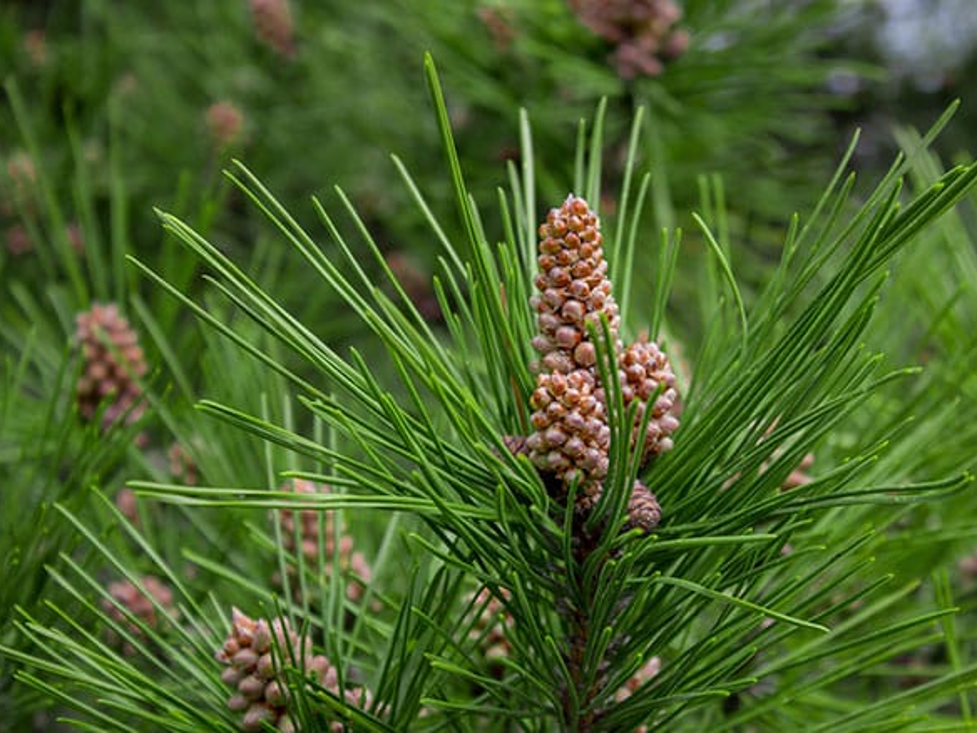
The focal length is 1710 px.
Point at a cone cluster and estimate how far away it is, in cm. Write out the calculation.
Position in the image: (578, 372)
Edge pixels: (567, 198), (631, 522)
Size in pixels = sqrt((631 - 567)**2 + (522 - 198)**2) = 330 px
True size ~ 5.7 cm
Distance from the camera = focal length * true size / size in pixels = 1710 * 5.7 / 330 = 29.5 cm
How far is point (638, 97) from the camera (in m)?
0.54
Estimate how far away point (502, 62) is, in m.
0.58
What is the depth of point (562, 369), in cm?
30.0
